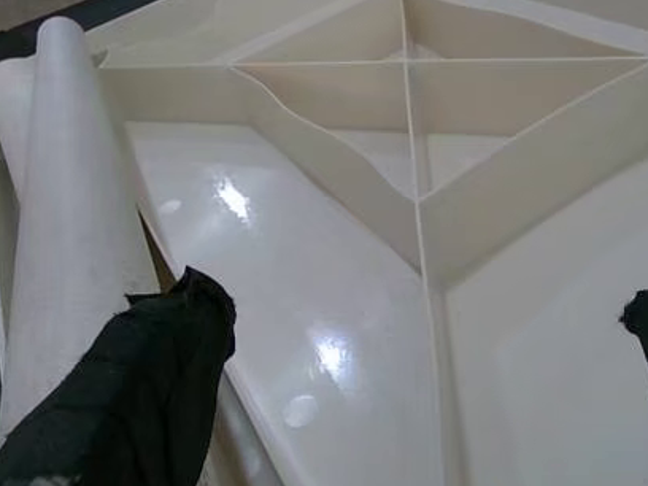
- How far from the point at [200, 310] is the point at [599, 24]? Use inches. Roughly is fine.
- The distance is about 10 inches.
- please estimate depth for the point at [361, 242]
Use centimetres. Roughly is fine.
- It's roughly 21 centimetres from the lens.
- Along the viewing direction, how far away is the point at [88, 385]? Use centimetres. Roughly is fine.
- About 7 centimetres.
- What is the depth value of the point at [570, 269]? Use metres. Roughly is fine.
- Somewhere near 0.18 metres.
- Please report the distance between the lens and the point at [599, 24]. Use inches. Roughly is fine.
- It's 11 inches away.
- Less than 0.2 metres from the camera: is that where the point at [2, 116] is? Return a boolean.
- false
